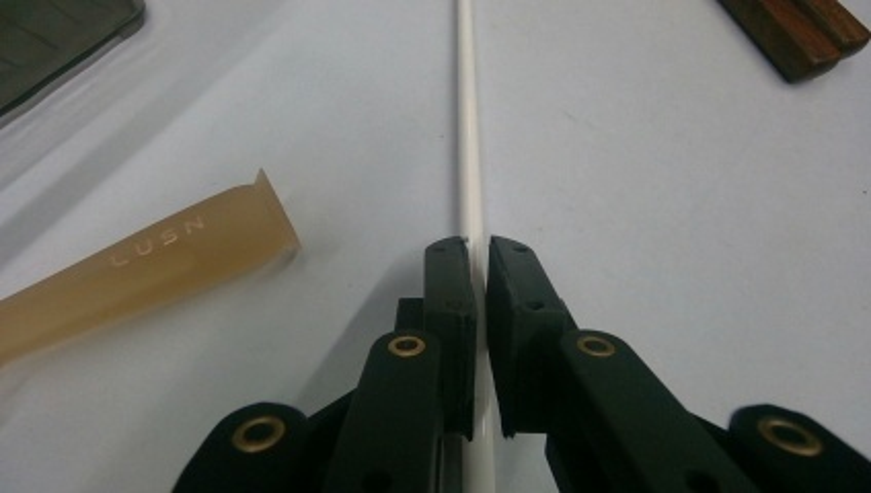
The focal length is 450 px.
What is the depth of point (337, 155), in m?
0.125
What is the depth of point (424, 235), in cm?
11.8
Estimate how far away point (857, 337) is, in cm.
11.8
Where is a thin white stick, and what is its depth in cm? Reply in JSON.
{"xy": [469, 155], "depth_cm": 12.9}
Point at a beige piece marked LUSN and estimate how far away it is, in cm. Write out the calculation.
Position in the image: (144, 270)
Edge pixels: (120, 242), (152, 308)
Span in pixels = √((152 − 120)² + (308 − 242)²) = 73 px
Real span ≈ 1.5 cm
Distance from the camera = focal length × real span / span in pixels = 450 × 1.5 / 73 = 9.2 cm
